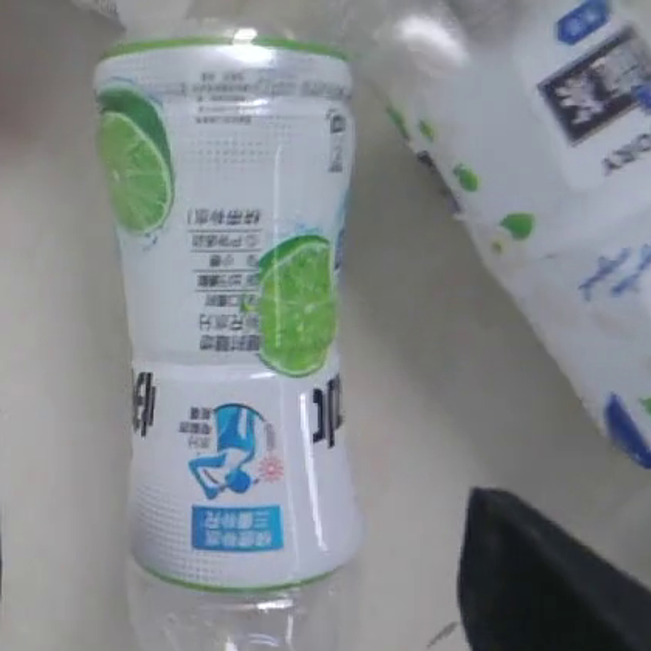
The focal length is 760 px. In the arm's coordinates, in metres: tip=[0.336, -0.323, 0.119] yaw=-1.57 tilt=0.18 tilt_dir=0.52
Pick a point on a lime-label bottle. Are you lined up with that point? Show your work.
Lime-label bottle: at (234, 389)
Going straight down, the gripper lands at: (263, 408)
Gap right in the image ≈ -0.007 m
Gap up in the image ≈ 0.005 m
Image right, in the arm's axes = (cos(yaw), sin(yaw)) = (cos(-1.57), sin(-1.57)) = (0.001, -1.000)
Image up, in the arm's axes = (-sin(yaw), cos(yaw)) = (1.000, 0.001)
Move = gap right × image right + gap up × image up = -0.007 × (0.001, -1.000) + 0.005 × (1.000, 0.001) = (0.005, 0.007) m
New position = tip + move = (0.336, -0.323) + (0.005, 0.007) = (0.341, -0.316) m
Distance to move = √(0.005² + 0.007²) = 0.009 m
Lined up (within 0.02 m)? 0.009 < 0.02, so yes
